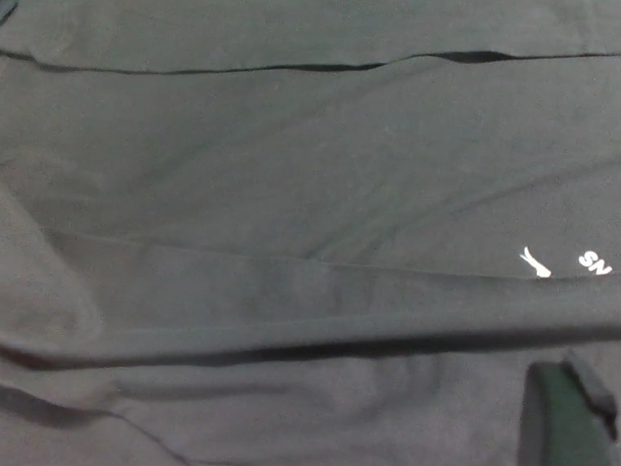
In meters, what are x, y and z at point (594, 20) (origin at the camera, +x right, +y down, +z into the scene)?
(0.186, -0.139, 0.472)

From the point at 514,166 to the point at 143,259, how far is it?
0.224 m

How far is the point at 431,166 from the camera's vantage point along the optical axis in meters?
0.435

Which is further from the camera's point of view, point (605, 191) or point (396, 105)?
point (396, 105)

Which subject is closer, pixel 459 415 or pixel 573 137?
pixel 459 415

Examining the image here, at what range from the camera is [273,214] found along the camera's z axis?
444 millimetres

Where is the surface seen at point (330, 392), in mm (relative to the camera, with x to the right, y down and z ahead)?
(10, 78, 362)

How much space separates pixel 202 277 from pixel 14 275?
0.123 meters

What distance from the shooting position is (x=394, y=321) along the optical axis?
0.371 meters

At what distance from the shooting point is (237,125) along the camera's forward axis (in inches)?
19.51

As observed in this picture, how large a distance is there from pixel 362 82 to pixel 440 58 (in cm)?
5.4

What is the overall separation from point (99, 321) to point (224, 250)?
0.078 metres

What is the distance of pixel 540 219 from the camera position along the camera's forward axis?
0.393 meters

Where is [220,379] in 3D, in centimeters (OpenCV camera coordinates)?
(-4.5, 7.4, 38.0)

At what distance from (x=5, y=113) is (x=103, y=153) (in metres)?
0.109

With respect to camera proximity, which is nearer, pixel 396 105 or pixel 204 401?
pixel 204 401

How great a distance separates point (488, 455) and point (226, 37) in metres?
0.363

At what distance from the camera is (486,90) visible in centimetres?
46.0

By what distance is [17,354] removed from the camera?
42.5cm

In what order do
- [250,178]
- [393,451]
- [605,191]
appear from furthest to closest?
[250,178], [605,191], [393,451]

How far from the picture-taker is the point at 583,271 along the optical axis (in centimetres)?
36.8

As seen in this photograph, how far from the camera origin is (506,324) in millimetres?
357

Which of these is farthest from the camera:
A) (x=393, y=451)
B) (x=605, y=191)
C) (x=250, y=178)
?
(x=250, y=178)
